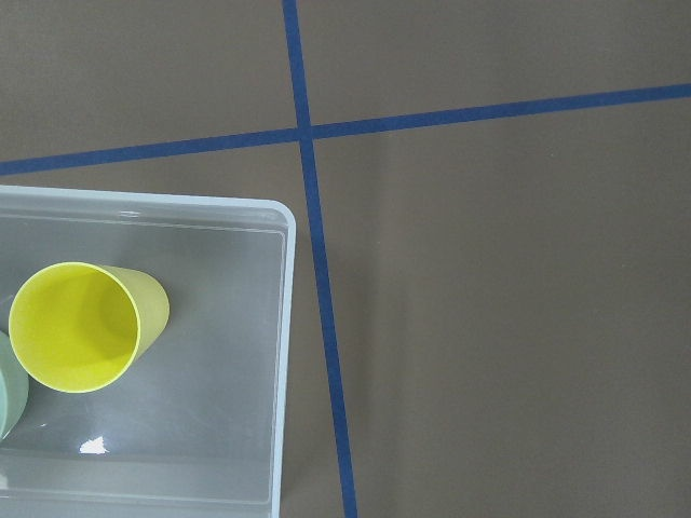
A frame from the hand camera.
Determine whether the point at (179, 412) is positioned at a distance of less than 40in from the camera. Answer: yep
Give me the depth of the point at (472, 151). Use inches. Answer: 15in
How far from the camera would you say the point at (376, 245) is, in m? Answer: 0.37m
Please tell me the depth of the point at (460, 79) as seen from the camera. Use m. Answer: 0.37m
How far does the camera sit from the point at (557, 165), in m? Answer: 0.37m
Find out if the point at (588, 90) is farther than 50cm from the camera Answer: nope
